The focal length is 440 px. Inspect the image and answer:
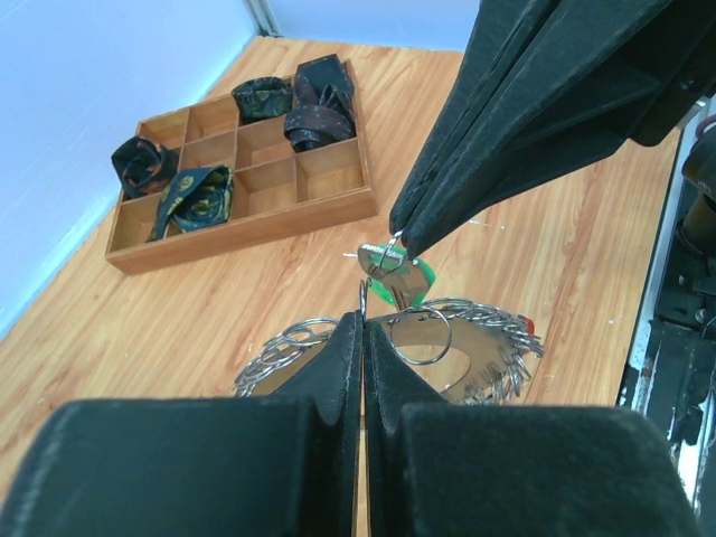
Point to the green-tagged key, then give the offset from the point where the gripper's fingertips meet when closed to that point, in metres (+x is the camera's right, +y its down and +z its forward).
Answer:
(405,283), offset (0.014, -0.015, -0.002)

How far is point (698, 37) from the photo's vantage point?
0.337 feet

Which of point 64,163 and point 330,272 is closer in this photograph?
point 330,272

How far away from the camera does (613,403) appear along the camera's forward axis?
0.371 m

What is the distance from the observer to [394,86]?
64.9cm

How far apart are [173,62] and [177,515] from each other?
83.3cm

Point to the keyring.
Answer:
[449,341]

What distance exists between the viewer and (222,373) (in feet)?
1.561

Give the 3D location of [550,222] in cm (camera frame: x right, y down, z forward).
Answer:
(20.2, -5.5, 47.4)

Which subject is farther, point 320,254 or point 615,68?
point 320,254

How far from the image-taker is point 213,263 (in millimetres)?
558

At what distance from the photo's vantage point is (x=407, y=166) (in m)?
0.563

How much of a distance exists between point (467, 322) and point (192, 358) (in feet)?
1.356

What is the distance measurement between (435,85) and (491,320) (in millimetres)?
551

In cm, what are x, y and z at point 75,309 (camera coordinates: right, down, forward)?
(-38.5, 4.9, 57.5)

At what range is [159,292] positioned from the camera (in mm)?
555

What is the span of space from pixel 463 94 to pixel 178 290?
520mm

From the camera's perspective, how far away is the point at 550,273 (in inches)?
17.48

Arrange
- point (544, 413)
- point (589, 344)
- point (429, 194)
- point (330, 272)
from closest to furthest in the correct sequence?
point (544, 413), point (429, 194), point (589, 344), point (330, 272)
